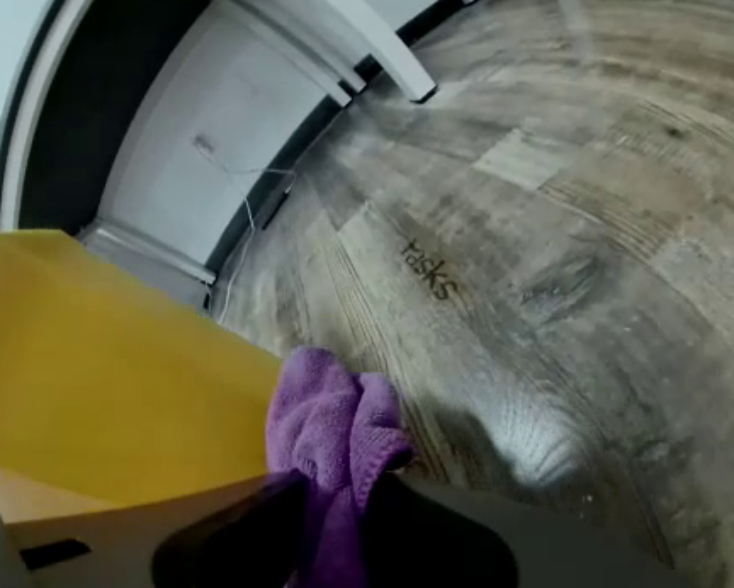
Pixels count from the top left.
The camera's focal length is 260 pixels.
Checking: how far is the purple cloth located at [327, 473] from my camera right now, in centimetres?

8.2 centimetres

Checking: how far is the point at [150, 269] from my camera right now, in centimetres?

104.4 centimetres

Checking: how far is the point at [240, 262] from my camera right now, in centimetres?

99.4 centimetres

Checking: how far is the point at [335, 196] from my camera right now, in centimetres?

56.4 centimetres

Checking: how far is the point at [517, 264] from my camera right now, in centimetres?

20.6 centimetres

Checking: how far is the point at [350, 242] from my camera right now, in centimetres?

41.2 centimetres

